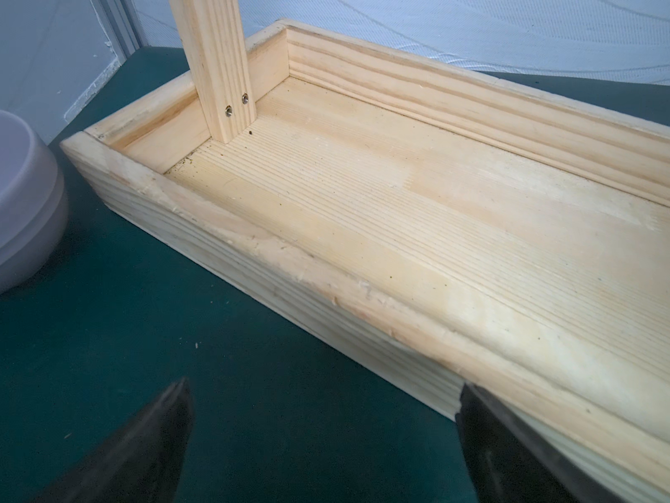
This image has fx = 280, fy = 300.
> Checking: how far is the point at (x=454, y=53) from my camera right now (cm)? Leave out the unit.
36.2
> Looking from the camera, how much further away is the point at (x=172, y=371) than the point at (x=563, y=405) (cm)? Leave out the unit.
4.9
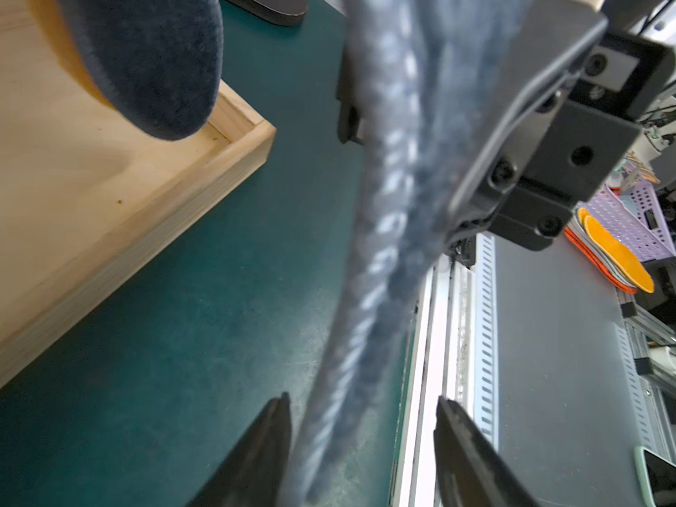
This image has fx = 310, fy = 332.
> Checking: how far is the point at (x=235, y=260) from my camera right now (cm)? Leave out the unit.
30.4
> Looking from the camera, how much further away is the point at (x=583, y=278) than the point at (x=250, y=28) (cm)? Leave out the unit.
13.5
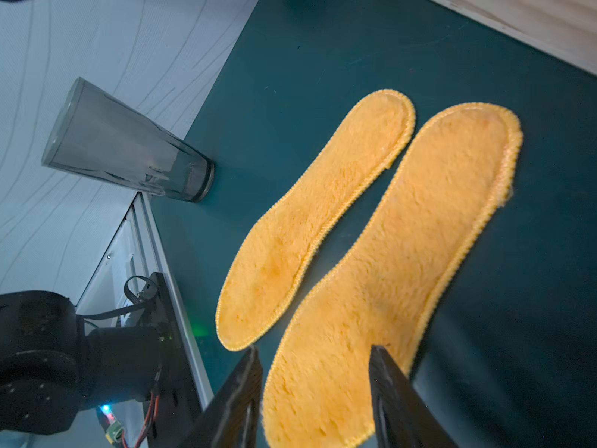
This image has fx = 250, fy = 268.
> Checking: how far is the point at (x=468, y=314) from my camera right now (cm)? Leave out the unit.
12.4
